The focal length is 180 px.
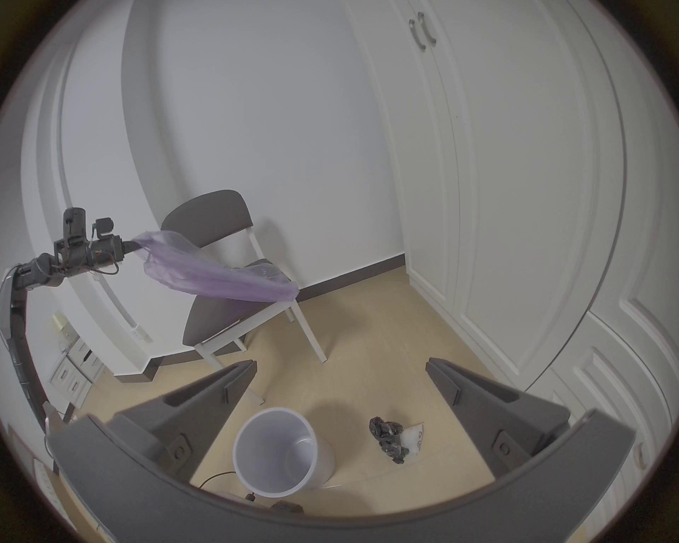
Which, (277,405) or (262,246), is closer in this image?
(277,405)

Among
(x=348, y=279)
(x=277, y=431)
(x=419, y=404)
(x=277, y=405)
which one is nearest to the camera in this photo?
(x=277, y=431)

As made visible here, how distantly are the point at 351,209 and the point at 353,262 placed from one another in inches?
12.90

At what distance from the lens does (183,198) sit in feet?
2.531

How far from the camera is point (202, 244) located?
0.659m

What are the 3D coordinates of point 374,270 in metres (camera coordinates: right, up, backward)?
(0.241, 0.006, -1.214)

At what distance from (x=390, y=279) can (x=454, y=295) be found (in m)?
0.554

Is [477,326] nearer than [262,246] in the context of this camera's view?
Yes

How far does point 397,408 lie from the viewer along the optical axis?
1.704ft

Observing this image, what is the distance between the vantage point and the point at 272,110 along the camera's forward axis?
0.692 meters

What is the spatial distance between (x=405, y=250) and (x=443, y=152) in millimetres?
559

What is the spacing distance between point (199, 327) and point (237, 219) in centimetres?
47.7

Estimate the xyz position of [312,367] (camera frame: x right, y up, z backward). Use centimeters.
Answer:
(-11.7, -42.6, -75.7)

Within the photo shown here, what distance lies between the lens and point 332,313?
103.2 cm

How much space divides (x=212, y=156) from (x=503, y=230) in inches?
47.88

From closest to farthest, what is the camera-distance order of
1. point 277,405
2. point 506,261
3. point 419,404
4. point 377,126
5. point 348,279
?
point 506,261, point 419,404, point 277,405, point 377,126, point 348,279

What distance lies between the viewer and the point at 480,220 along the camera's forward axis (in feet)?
1.318

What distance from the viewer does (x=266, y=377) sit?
0.752 metres

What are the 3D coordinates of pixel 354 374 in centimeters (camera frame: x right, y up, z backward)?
(6.3, -41.7, -68.1)

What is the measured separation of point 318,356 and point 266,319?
36.6 cm

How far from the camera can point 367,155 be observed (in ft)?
2.911

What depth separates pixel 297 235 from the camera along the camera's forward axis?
1013 millimetres

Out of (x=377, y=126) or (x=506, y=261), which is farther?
(x=377, y=126)
